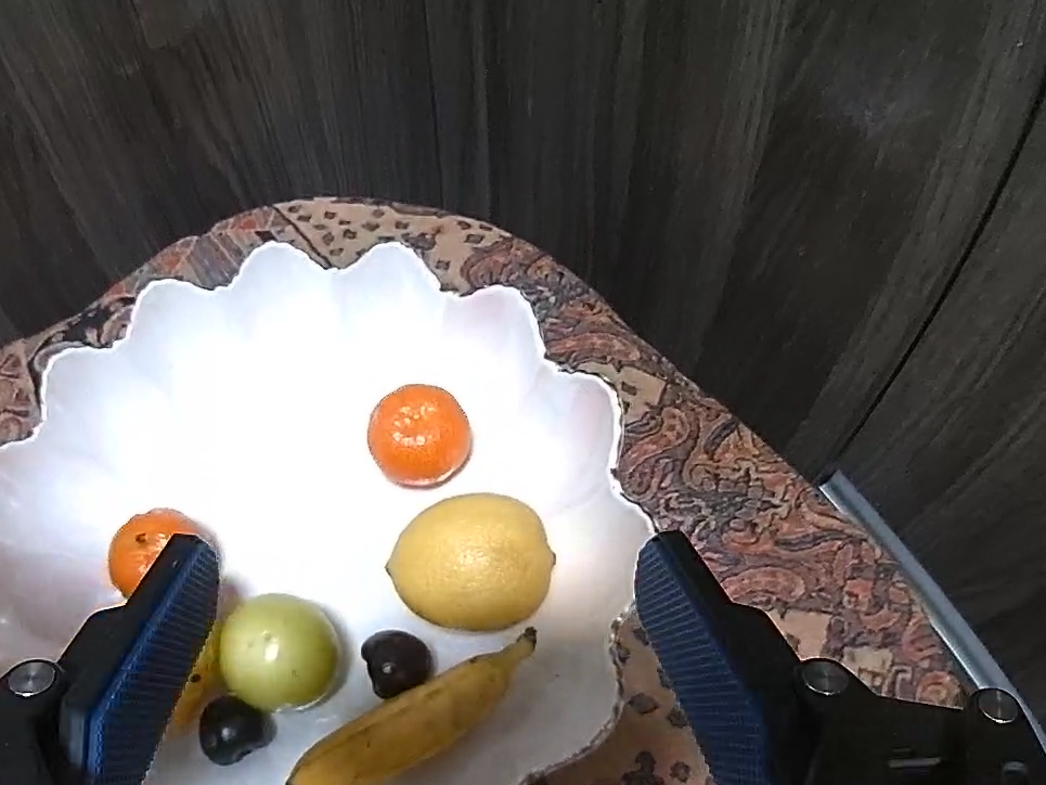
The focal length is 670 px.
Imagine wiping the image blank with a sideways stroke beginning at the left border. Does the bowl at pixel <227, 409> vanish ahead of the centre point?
yes
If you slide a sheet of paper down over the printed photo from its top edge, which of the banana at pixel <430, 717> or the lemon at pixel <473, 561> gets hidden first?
the lemon
